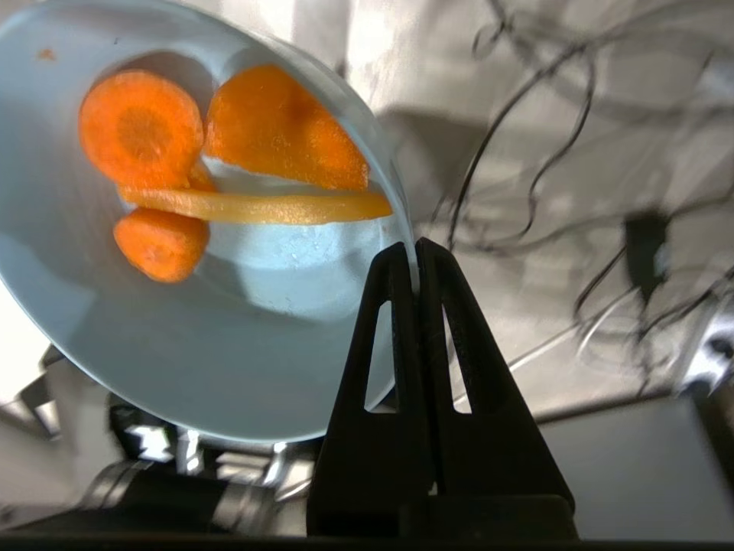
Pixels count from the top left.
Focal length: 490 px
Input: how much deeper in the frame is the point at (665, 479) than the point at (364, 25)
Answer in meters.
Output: 0.32
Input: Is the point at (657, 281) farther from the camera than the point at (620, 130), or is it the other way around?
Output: point at (657, 281)
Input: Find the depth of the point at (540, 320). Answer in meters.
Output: 0.78
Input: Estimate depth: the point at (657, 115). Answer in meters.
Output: 0.55
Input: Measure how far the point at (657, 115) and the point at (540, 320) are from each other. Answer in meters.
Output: 0.35
